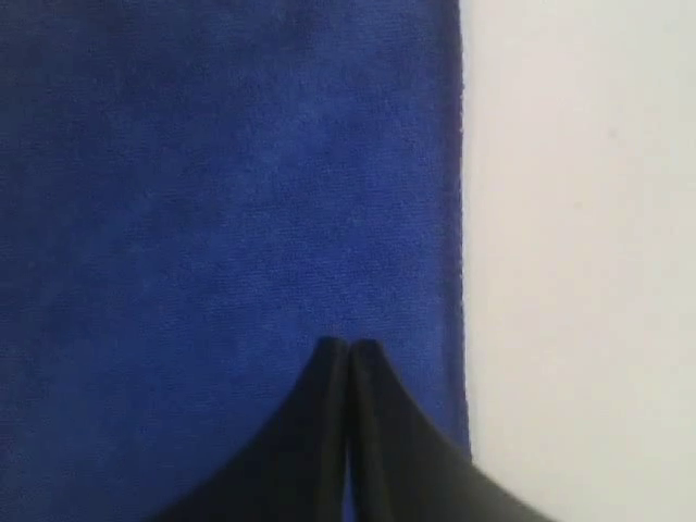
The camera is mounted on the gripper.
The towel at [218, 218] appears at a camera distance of 17 cm.
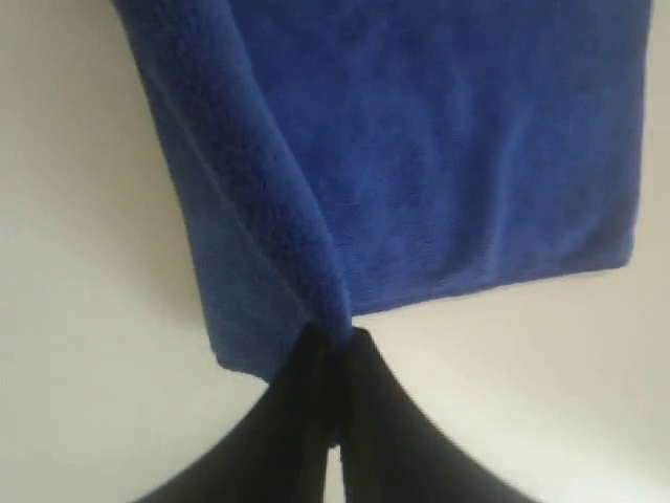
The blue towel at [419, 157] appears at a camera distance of 22 cm.
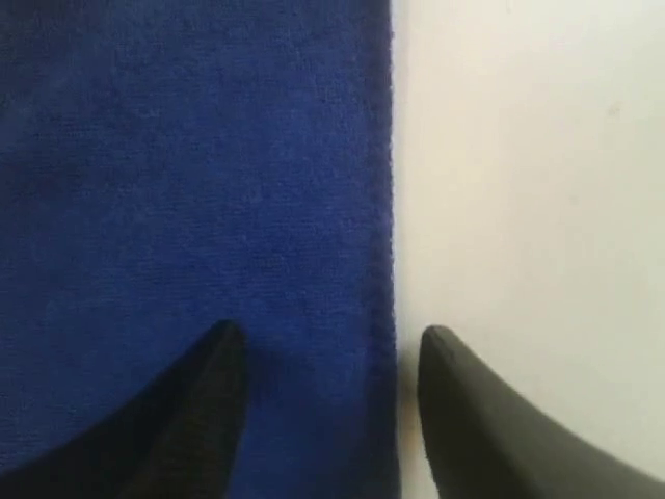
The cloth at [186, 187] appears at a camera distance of 12 cm.
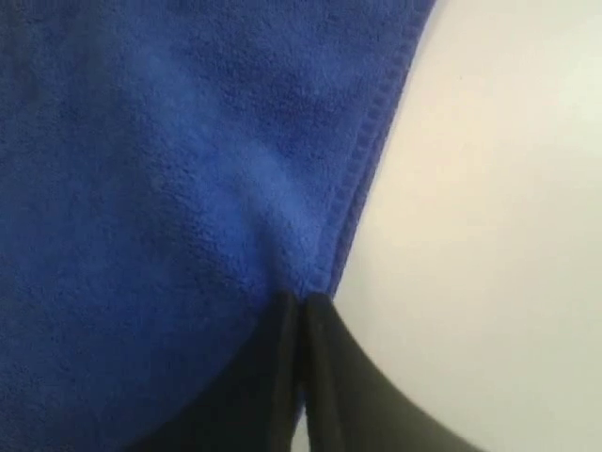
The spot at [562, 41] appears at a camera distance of 15 cm.
